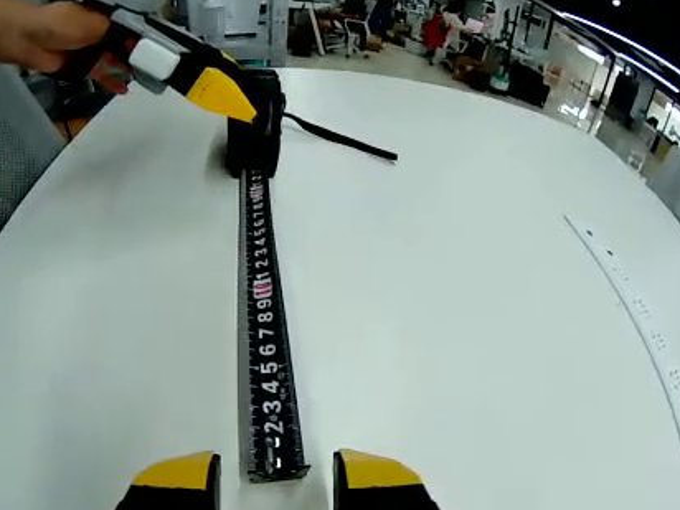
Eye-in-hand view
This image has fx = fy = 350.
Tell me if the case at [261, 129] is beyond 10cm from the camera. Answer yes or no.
yes
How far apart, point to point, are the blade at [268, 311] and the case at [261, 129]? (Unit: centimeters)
16.0
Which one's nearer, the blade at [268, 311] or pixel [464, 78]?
blade at [268, 311]
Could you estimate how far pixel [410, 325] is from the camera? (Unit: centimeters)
20.5
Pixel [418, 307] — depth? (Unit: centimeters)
21.7
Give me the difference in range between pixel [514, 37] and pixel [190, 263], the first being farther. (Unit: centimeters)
394.2
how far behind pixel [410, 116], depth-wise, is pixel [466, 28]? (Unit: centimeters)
383.7
